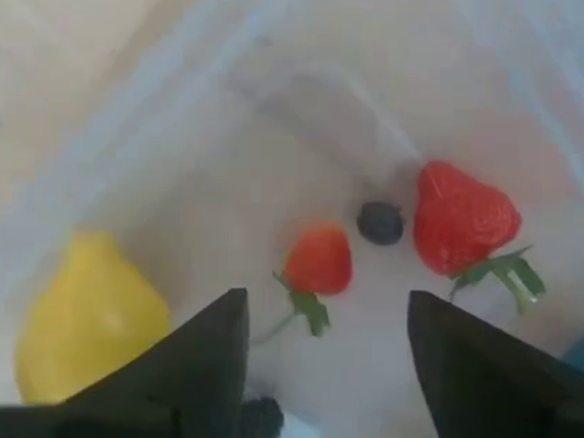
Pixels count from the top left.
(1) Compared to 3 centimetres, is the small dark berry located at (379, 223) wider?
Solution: No.
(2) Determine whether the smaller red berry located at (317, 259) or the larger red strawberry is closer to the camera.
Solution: The larger red strawberry.
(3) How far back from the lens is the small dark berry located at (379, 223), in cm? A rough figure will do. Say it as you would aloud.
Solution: Fifteen centimetres.
